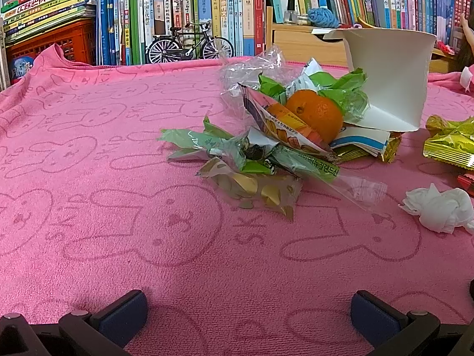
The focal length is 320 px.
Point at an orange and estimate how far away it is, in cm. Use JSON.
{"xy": [316, 112], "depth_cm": 24.1}
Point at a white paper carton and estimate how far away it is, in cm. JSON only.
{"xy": [391, 76], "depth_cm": 24.9}
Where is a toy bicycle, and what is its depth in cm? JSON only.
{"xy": [190, 45], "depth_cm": 56.2}
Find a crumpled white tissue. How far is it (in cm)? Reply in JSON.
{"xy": [441, 209], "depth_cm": 17.8}
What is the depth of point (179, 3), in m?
0.516
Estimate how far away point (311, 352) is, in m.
0.130
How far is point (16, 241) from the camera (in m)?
0.179
